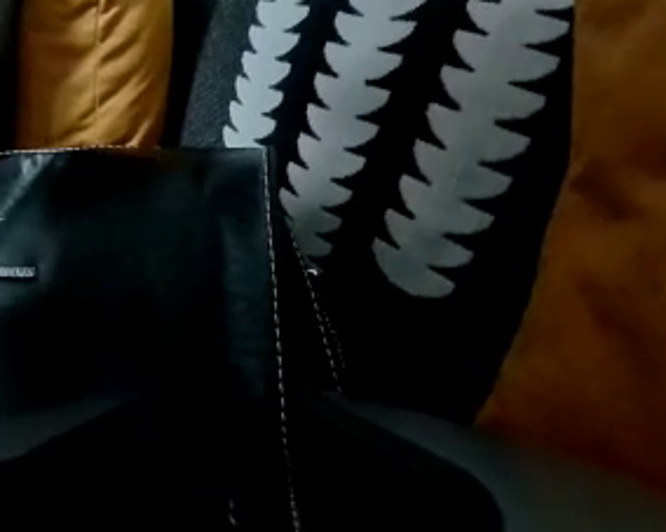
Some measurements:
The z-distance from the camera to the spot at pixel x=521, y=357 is 8.5 centimetres.
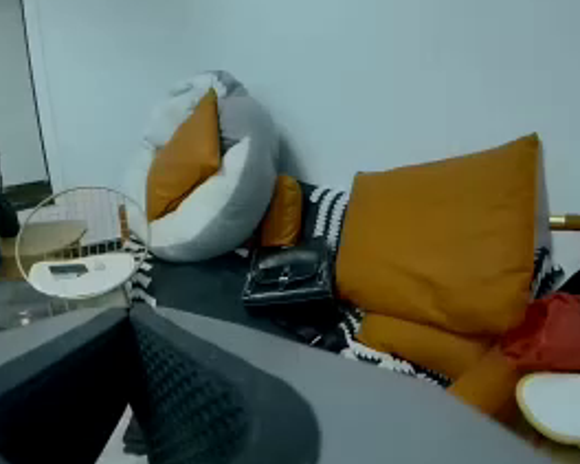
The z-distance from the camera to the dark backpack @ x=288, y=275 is 105.1 centimetres.
